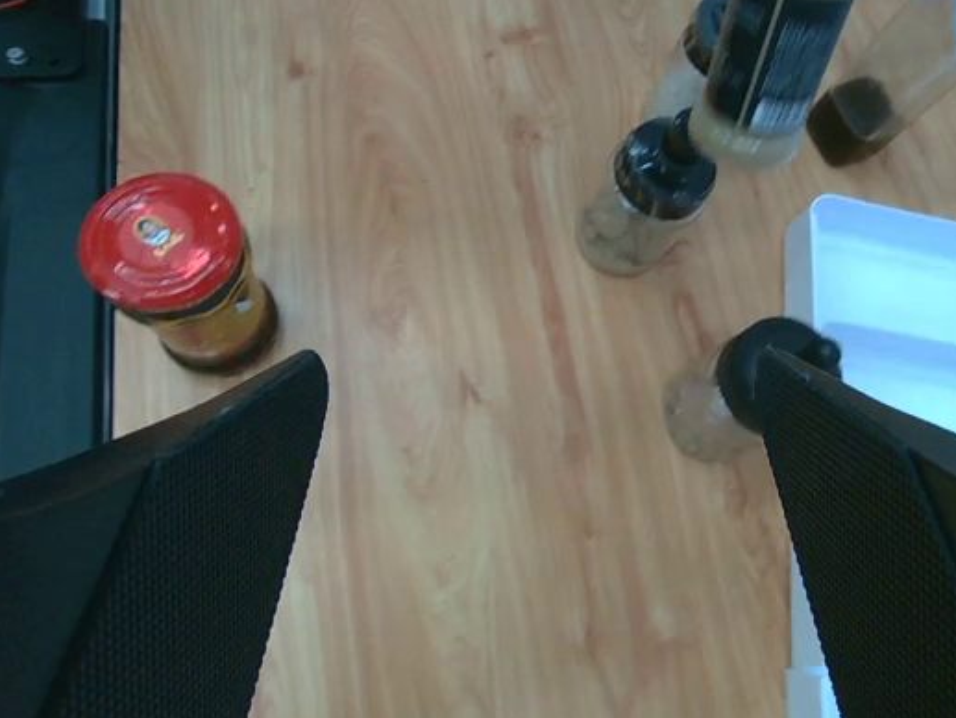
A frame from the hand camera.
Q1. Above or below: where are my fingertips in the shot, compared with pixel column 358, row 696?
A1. above

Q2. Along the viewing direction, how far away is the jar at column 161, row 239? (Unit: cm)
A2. 30.9

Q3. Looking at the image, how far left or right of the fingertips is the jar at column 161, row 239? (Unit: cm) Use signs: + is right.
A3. -16.6

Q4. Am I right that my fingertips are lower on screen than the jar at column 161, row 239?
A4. yes

